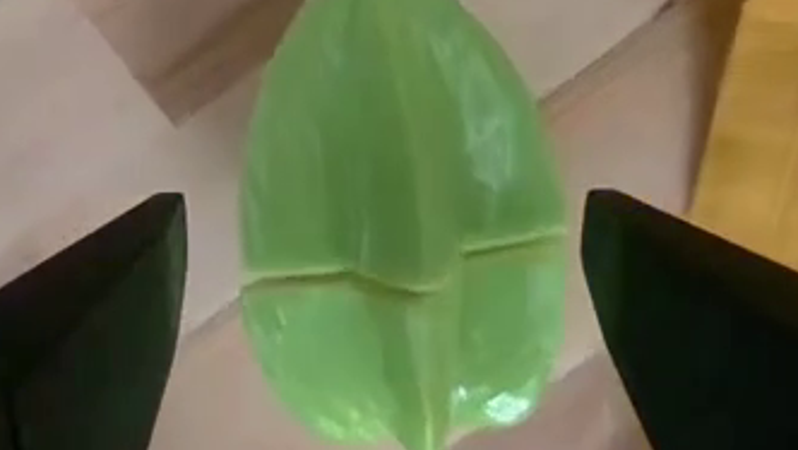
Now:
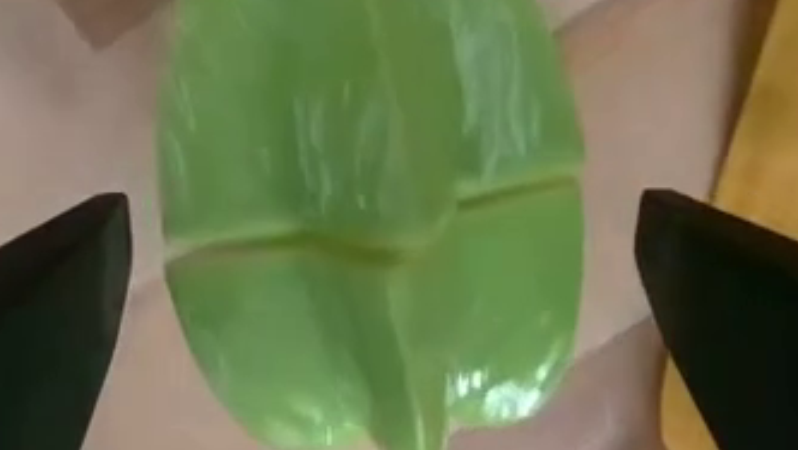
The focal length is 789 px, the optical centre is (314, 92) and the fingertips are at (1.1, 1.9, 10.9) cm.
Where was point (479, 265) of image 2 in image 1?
[480, 302]
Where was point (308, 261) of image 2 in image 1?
[350, 294]
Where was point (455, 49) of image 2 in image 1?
[466, 135]
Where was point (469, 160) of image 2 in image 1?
[474, 220]
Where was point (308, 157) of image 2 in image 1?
[353, 215]
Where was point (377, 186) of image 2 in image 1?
[403, 239]
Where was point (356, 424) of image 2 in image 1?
[384, 423]
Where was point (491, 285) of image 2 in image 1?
[488, 309]
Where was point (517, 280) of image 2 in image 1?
[510, 314]
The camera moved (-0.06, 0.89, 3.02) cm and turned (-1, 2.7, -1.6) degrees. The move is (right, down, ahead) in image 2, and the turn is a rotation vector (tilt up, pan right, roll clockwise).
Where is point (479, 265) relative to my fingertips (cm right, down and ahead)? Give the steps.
Same point in image 1: (480, 302)
Lens distortion: small
Corrected for the turn = (480, 302) rotated by (1, -2.7, 1.6) degrees = (435, 290)
Parallax in x = 435 − 479 = -44 px
Pixels from centre = 435 − 314 = 121 px
Depth = (focal length × move right − pixels from centre × move ahead) ÷ parallax = (789 × (-0.06) − 121 × 3.02) ÷ (-44) = (-47.34 − 365.42) ÷ (-44) = -412.76 ÷ (-44) = 9.4 cm
Right of the camera = (x − centre x) × depth ÷ focal length = (479 − 314) × 9.4 ÷ 789 = 2.0 cm
Down from the camera = (y − centre y) × depth ÷ focal length = (265 − 92) × 9.4 ÷ 789 = 2.1 cm
Offset = (right, down, depth) − fingertips = (2.0, 2.1, 9.4) − (1.1, 1.9, 10.9) = (0.9, 0.2, -1.5) cm
Is that point where the fingertips would close? yes
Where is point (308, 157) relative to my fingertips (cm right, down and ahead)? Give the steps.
Same point in image 1: (353, 215)
Lens distortion: small
Corrected for the turn = (353, 215) rotated by (1, -2.7, 1.6) degrees = (312, 201)
Parallax in y = 201 − 157 = 44 px
Pixels from centre = 201 − 92 = 109 px
Depth = (focal length × move down − pixels from centre × move ahead) ÷ parallax = (789 × 0.89 − 109 × 3.02) ÷ 44 = (702.21 − 329.18) ÷ 44 = 373.03 ÷ 44 = 8.5 cm
Right of the camera = (x − centre x) × depth ÷ focal length = (308 − 314) × 8.5 ÷ 789 = -0.1 cm
Down from the camera = (y − centre y) × depth ÷ focal length = (157 − 92) × 8.5 ÷ 789 = 0.7 cm
Offset = (right, down, depth) − fingertips = (-0.1, 0.7, 8.5) − (1.1, 1.9, 10.9) = (-1.2, -1.2, -2.4) cm
Is that point where the fingertips would close? no
